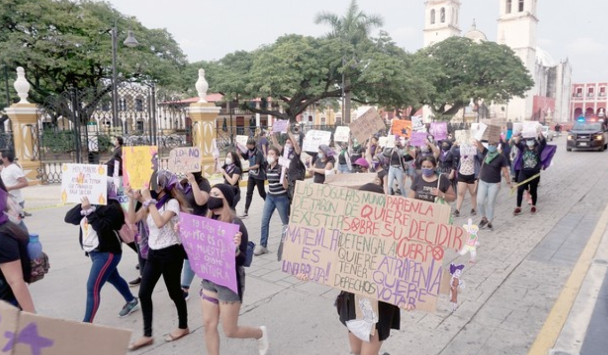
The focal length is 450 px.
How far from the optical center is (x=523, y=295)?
5.24m

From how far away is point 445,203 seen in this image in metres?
6.14

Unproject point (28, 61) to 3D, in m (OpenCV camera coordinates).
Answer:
(-14.12, -5.94, 23.11)

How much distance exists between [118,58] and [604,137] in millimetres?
28820

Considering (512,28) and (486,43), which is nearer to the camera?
(486,43)

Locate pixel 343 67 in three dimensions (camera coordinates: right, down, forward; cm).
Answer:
(258, -709, 2911)

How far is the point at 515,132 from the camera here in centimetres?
1141

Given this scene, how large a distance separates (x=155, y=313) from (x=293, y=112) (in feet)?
96.2

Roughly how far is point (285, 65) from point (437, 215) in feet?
91.3

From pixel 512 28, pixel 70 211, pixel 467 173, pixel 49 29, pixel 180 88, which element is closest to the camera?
pixel 70 211

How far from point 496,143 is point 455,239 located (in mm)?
6172

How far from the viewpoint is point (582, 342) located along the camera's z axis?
13.6 ft

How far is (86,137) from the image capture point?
47.9 ft

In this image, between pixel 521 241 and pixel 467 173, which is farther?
pixel 467 173

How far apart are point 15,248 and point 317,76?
94.7 ft

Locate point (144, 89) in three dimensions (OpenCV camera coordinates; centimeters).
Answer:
(-514, -284, 1455)

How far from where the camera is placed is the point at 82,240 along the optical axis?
14.0 ft

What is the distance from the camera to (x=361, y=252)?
10.3 ft

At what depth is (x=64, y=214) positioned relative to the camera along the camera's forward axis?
9951 millimetres

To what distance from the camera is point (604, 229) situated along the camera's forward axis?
8226 millimetres

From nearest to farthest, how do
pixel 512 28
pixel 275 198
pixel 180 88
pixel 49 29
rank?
pixel 275 198
pixel 49 29
pixel 180 88
pixel 512 28

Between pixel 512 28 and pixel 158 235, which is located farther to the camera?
pixel 512 28

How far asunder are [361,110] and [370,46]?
42.7ft
